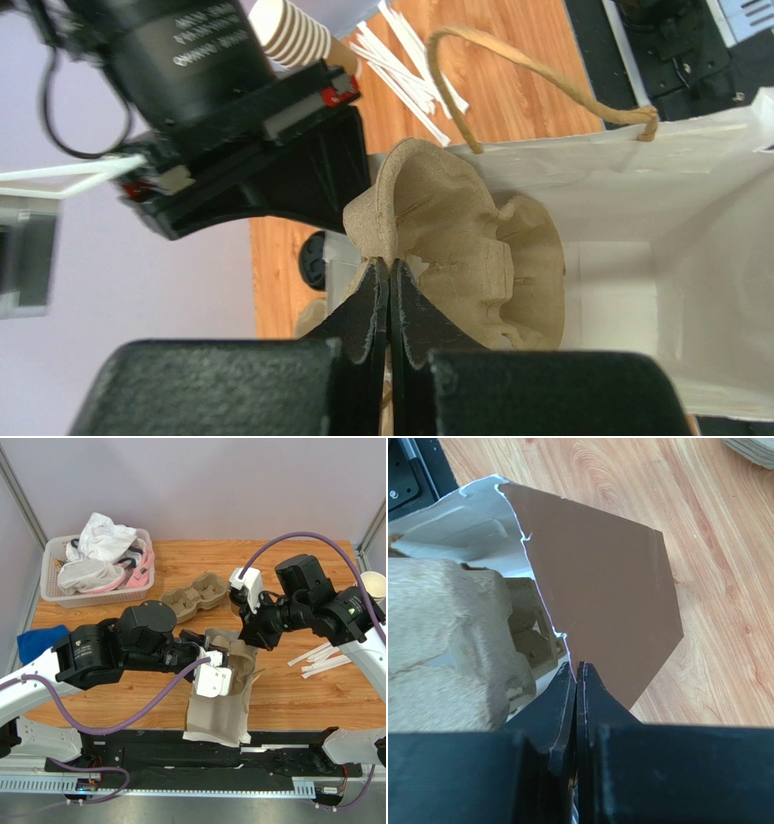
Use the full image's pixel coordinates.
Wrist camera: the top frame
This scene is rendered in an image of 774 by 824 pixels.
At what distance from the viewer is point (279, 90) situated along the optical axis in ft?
0.491

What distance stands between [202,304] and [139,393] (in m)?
0.800

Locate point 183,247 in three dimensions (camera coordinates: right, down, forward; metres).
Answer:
(-0.396, 0.050, 0.740)

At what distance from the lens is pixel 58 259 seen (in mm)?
581

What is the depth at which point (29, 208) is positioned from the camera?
121mm

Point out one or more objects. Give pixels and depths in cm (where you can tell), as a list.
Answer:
- paper bag (635,182)
- brown pulp cup carrier (463,264): 19.2 cm

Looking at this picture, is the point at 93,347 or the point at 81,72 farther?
the point at 81,72

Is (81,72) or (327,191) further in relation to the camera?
(81,72)

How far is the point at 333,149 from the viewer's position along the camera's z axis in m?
0.193

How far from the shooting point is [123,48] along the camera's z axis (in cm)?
13.5

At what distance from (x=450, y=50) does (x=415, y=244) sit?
1.585ft

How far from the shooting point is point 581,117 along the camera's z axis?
45.7 cm

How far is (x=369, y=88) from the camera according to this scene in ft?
2.232

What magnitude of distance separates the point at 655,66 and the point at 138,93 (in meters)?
0.472

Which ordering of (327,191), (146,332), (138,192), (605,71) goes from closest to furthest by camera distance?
(138,192), (327,191), (605,71), (146,332)

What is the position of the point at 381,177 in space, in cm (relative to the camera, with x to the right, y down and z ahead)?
(-0.4, -1.7, 14.8)

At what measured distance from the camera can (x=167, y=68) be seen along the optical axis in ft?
0.450

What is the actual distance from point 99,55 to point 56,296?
0.599 m
